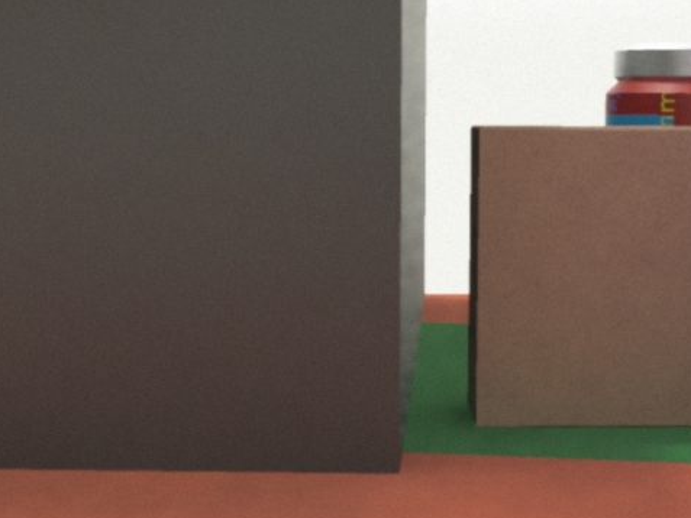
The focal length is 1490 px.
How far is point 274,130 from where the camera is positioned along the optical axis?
0.40 meters

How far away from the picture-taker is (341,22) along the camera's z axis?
396mm

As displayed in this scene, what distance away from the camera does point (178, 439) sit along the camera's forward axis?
1.349 ft

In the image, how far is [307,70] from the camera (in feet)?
1.31

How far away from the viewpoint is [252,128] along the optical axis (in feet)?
1.32

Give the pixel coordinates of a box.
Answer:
[594,275]

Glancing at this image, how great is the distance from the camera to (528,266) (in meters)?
0.46

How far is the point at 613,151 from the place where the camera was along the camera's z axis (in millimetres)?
454

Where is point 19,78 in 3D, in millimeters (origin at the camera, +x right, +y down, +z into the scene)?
(-87, -48, 404)

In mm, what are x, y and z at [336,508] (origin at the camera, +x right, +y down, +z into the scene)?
(-2, 63, 373)

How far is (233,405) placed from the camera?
40.9cm
